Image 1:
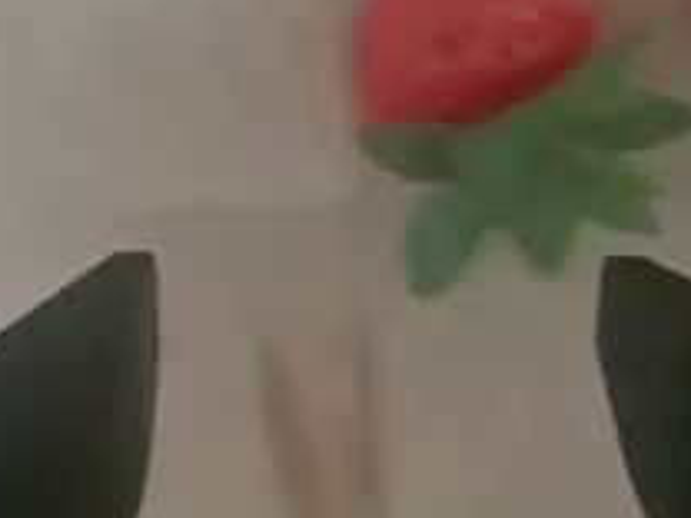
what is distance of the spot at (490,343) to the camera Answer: The estimated depth of the spot at (490,343) from the camera is 16.1 cm.
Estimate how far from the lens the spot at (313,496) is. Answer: Looking through the camera, the spot at (313,496) is about 17.5 cm away.
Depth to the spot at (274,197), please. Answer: The spot at (274,197) is at a depth of 15.9 cm.
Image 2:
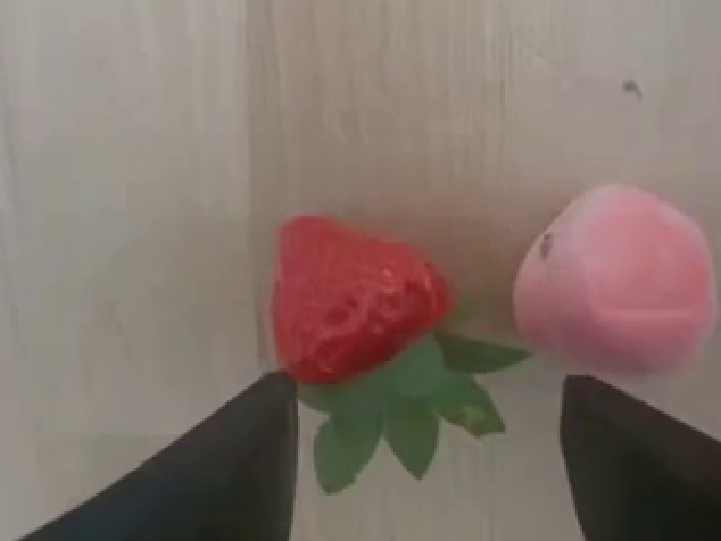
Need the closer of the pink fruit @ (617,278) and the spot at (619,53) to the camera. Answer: In the comparison between the pink fruit @ (617,278) and the spot at (619,53), the closer to the camera is the pink fruit @ (617,278).
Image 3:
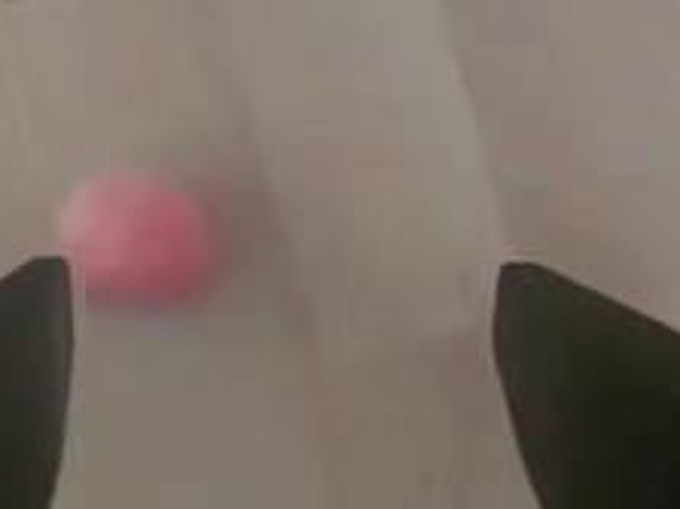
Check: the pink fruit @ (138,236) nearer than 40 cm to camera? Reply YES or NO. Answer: YES
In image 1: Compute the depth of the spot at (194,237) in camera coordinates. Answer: Looking through the camera, the spot at (194,237) is about 16.4 cm away.
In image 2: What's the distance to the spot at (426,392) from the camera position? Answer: Seen from the camera, the spot at (426,392) lies at a depth of 13.8 cm.
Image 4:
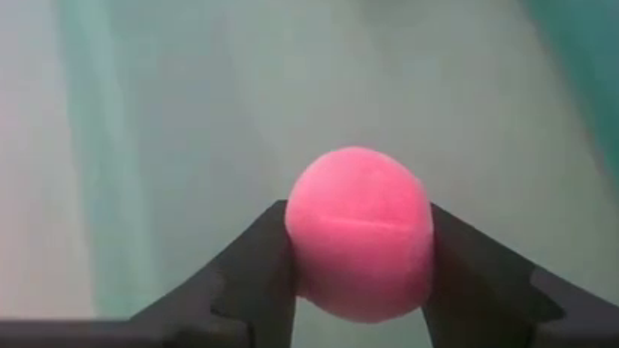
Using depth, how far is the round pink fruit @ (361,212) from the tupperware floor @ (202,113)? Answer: A straight line from the round pink fruit @ (361,212) to the tupperware floor @ (202,113) would be 10.2 cm long.
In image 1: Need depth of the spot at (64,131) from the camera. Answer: The distance between the lens and the spot at (64,131) is 16.2 cm.
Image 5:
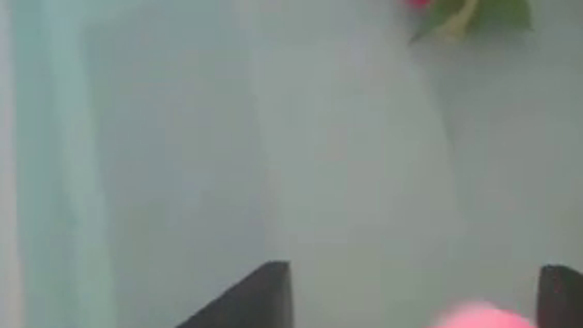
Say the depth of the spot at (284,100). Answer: The distance between the camera and the spot at (284,100) comes out to 18.6 cm.
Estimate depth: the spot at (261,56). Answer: The spot at (261,56) lies at roughly 19.2 cm from the camera.
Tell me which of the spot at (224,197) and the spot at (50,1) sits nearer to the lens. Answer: Looking at the spot at (224,197) and the spot at (50,1), what sits nearer the lens is the spot at (224,197).
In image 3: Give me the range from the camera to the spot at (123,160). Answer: The camera sees the spot at (123,160) at a depth of 21.8 cm.
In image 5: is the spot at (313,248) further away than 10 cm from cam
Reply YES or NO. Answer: YES
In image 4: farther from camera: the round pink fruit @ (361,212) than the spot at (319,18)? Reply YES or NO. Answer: NO
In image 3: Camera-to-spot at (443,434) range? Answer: The estimated depth of the spot at (443,434) from the camera is 22.0 cm.
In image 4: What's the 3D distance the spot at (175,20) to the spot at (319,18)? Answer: The real-world distance between the spot at (175,20) and the spot at (319,18) is approximately 5.8 cm.
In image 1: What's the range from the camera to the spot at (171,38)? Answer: The camera sees the spot at (171,38) at a depth of 15.4 cm.
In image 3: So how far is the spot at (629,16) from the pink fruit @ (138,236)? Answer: Measured in 3D, the distance from the spot at (629,16) to the pink fruit @ (138,236) is 11.1 cm.
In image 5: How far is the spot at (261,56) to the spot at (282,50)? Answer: Measured point to point, the spot at (261,56) and the spot at (282,50) are 0.6 cm apart.
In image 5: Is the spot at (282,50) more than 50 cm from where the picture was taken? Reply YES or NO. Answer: NO
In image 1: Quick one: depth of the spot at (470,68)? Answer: Seen from the camera, the spot at (470,68) lies at a depth of 12.1 cm.
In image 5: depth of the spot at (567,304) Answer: The z-distance from the camera to the spot at (567,304) is 8.9 cm.
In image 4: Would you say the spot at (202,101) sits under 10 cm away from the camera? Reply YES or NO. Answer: NO
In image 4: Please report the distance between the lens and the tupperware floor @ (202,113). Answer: As far as I can tell, the tupperware floor @ (202,113) is 17.4 cm from the camera.
